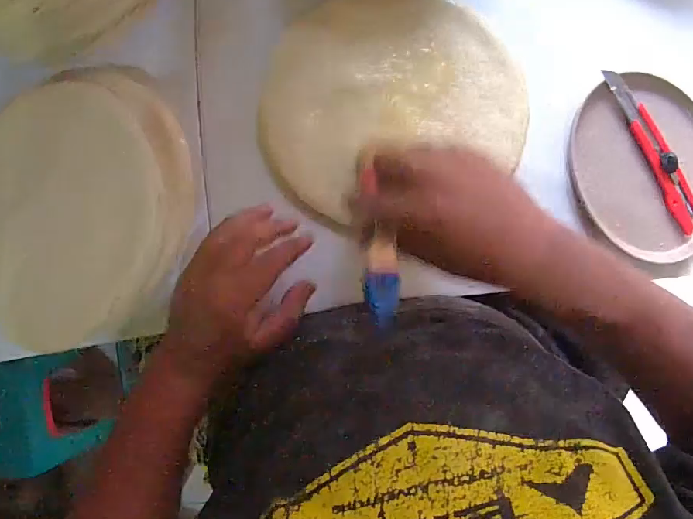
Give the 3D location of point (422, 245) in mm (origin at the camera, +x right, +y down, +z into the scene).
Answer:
(49, -10, 312)

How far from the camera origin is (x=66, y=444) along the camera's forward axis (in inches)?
13.26

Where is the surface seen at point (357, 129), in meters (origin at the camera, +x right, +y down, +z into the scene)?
(0.007, -0.109, 0.387)

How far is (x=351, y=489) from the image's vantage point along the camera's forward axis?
0.749 feet

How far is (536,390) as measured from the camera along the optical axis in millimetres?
264

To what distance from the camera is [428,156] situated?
0.305 m

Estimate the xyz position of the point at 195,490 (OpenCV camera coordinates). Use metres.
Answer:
(-0.112, 0.160, 0.299)

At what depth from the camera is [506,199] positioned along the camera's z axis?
11.59 inches

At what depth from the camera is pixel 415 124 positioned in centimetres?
39.5

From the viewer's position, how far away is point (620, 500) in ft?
0.605

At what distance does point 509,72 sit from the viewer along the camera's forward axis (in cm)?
39.2

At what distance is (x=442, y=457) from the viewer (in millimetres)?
233
